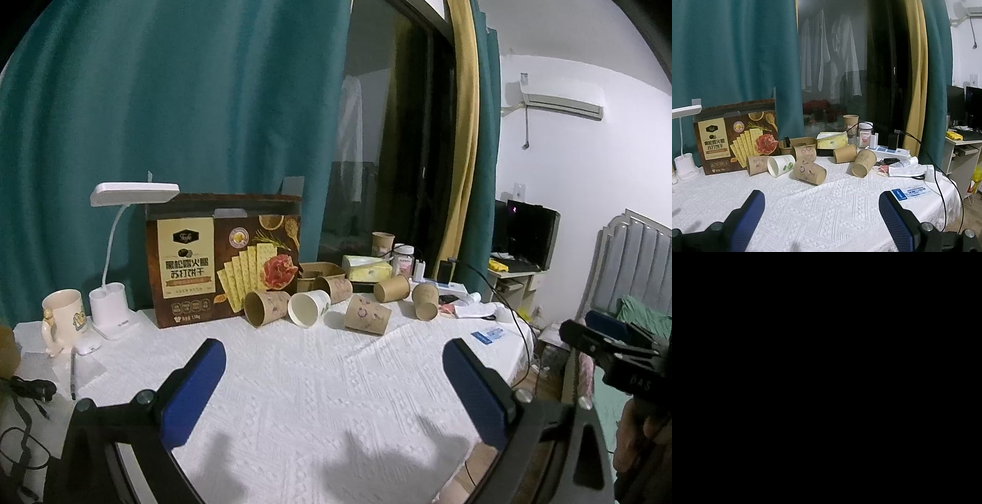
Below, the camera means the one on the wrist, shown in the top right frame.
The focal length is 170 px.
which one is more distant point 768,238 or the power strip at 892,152 power strip at 892,152
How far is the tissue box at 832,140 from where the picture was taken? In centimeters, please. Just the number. 68.1
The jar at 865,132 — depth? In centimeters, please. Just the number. 76.0
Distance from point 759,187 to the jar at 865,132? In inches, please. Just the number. 20.2
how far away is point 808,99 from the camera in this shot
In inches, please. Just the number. 44.8
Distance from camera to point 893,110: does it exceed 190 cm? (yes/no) no
